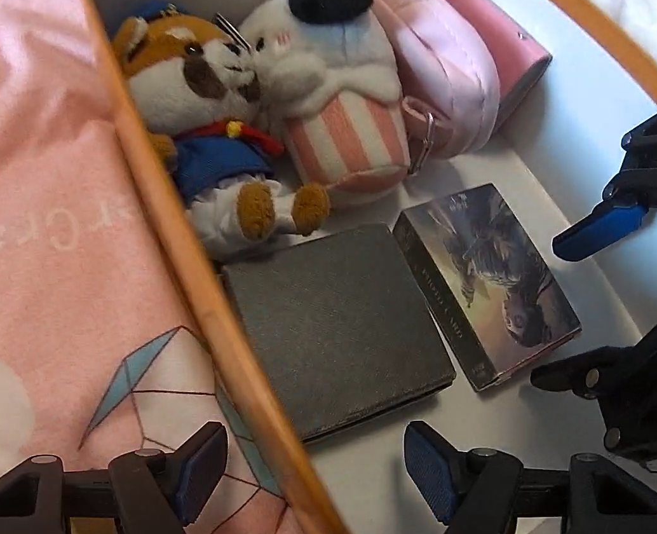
depth of the blue outfit at (212, 161)
Round it.
=> I'd say 7 inches.
Work out how far the pink-striped cup at (333, 105) is from the camera's viewpoint. Round it.
=> That's 8 inches.
please estimate depth for the spot at pixel (224, 173)
Round it.
=> Approximately 7 inches.
Which is further into the scene, the spot at pixel (607, 38) or the spot at pixel (633, 320)?
=> That's the spot at pixel (633, 320).
Now find how far the pink-striped cup at (333, 105) is from the blue outfit at (212, 161). Round it.
=> Around 2 inches, point to point.
I want to know how far the spot at pixel (478, 332) is from the camera. Round it.
=> 8 inches.
need distance the spot at pixel (46, 191) to the spot at pixel (314, 290)
Round it.
=> approx 6 inches
Estimate depth: the spot at pixel (314, 290). Round it.
=> Somewhere near 7 inches.
